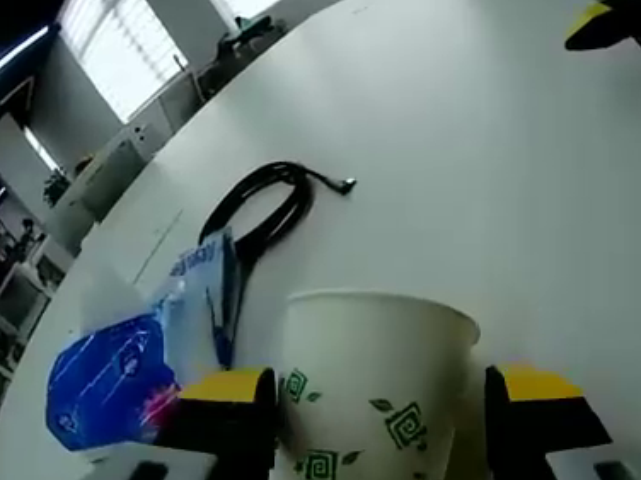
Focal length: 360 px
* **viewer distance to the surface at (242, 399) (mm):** 96
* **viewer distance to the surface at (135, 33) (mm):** 2925
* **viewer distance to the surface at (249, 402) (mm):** 95
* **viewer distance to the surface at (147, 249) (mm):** 504
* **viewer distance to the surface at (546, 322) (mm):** 135
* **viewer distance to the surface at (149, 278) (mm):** 427
